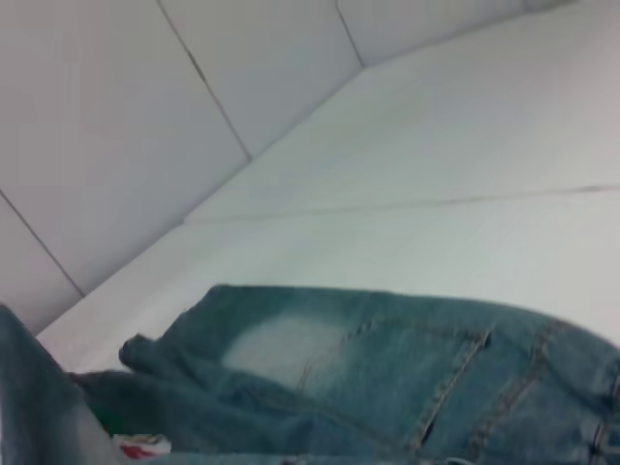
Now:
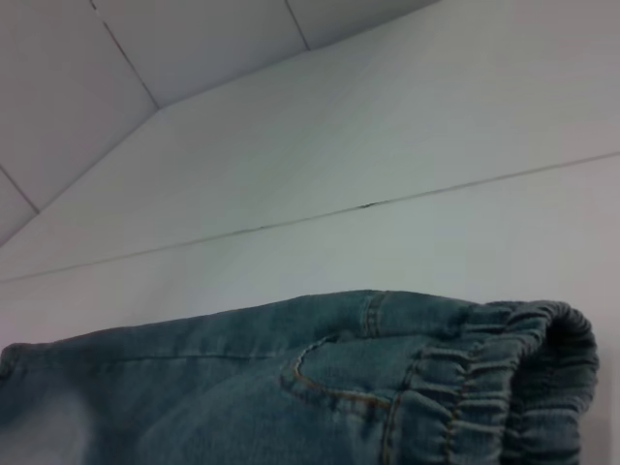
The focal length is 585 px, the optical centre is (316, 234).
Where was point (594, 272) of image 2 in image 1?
out of view
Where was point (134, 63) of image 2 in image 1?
[346, 24]
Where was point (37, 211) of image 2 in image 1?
[250, 159]
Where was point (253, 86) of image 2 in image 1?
[462, 50]
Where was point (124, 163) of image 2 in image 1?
[329, 121]
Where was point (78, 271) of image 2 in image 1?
[291, 218]
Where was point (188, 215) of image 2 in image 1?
[393, 178]
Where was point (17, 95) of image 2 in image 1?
[245, 52]
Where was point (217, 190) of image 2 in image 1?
[423, 156]
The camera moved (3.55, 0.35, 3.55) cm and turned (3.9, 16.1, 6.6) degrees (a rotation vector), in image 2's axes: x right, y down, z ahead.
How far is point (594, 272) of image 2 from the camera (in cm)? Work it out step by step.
In image 1: out of view, so can't triangulate
Depth ≈ 31.9 cm
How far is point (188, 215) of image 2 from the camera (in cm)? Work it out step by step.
In image 1: (393, 178)
Lens distortion: small
Corrected for the turn = (393, 178) rotated by (-3.9, -16.1, -6.6) degrees = (223, 219)
Shift in x = 223 − 188 = 35 px
Pixels from centre = 223 − 316 = -93 px
Depth = (focal length × move right − pixels from centre × move ahead) ÷ shift = (585 × 3.55 − (-93) × 3.55) ÷ 35 = (2076.75 − (-330.15)) ÷ 35 = 2406.9 ÷ 35 = 68.8 cm
